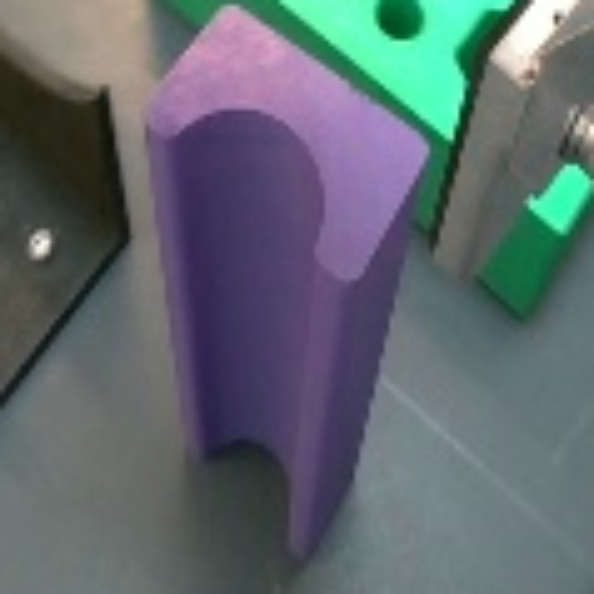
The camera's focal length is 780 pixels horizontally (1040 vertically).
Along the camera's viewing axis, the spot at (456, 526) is 300 millimeters out.
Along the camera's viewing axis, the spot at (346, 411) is 221 millimeters out.
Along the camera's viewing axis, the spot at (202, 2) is 370 millimeters out.
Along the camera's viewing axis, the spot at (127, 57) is 377 millimeters out.
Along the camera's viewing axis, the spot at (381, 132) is 177 millimeters out.
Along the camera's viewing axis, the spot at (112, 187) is 308 millimeters out.
